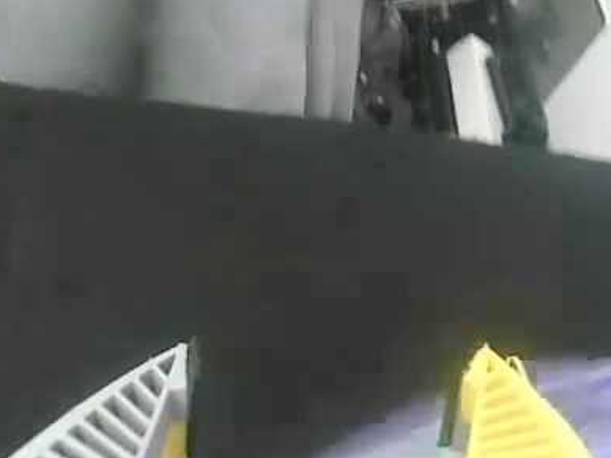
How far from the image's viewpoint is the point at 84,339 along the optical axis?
16.40 inches

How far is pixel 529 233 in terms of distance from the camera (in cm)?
51.7

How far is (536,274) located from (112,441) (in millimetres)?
439

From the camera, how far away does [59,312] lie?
0.424 meters

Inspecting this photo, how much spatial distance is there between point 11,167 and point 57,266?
0.088m

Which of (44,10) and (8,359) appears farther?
(44,10)

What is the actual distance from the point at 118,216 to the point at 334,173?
0.157 meters

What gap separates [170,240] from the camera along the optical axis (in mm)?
466

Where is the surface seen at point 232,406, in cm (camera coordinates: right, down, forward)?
(-4.2, 10.3, 40.8)

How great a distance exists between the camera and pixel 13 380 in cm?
39.5

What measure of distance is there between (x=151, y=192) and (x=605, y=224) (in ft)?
1.082

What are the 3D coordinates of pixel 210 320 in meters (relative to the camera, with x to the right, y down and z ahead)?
(-0.059, 0.057, 0.437)

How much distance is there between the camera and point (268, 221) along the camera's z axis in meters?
0.488

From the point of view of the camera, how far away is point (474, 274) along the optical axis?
489mm

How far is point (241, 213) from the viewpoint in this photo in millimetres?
488

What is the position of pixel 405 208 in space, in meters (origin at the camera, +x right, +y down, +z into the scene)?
(0.072, -0.015, 0.513)

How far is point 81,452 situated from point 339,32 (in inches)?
22.48

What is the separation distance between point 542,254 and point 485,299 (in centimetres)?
6.2

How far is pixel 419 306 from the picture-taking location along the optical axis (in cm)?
46.7
